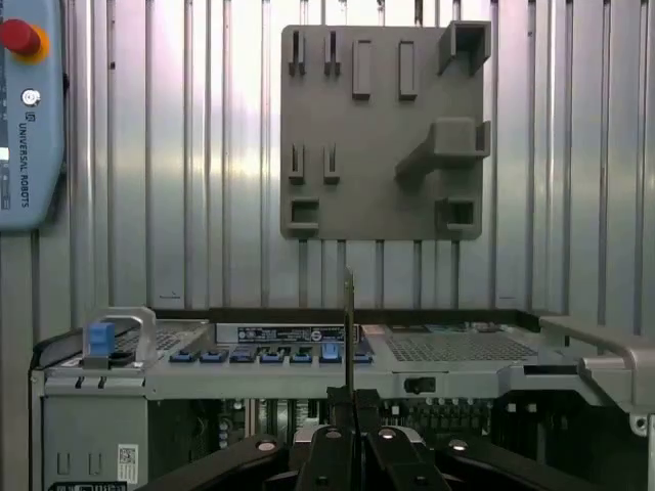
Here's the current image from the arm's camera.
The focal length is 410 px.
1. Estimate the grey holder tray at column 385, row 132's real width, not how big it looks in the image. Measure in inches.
7.9 inches
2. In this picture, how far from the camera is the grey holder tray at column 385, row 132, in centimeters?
41.3 centimeters
